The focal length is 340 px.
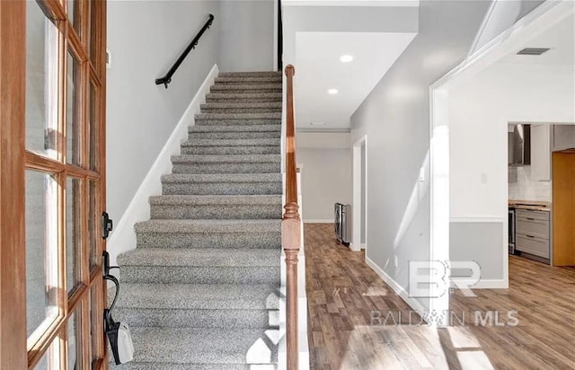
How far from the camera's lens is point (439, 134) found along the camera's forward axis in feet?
9.48

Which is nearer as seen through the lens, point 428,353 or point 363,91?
point 428,353

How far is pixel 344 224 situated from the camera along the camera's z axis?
688 centimetres

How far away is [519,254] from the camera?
232 inches

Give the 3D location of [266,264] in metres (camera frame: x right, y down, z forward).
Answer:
(-0.13, 0.49, 2.08)

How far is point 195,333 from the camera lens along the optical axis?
5.97 ft

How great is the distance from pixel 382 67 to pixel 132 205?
3.25m

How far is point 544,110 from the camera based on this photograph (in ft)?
13.5

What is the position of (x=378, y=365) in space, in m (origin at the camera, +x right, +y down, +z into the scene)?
(0.60, 1.19, 2.24)

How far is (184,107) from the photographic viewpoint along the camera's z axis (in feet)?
11.6

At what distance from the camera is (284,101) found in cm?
308

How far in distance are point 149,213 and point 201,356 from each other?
129 centimetres

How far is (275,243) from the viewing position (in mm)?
2332

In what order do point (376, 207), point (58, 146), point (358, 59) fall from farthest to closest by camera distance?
1. point (376, 207)
2. point (358, 59)
3. point (58, 146)

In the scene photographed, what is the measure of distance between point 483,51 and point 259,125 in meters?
2.11

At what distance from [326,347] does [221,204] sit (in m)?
1.31

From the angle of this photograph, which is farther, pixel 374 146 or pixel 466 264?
pixel 374 146

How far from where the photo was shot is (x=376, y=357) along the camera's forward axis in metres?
2.33

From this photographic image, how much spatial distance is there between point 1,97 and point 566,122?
535 centimetres

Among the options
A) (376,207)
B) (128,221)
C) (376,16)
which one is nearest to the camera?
(128,221)

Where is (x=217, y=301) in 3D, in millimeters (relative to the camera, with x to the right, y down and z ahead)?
(-384, 642, 1871)

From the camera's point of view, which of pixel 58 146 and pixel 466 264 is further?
pixel 466 264

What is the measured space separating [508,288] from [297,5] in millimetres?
3885
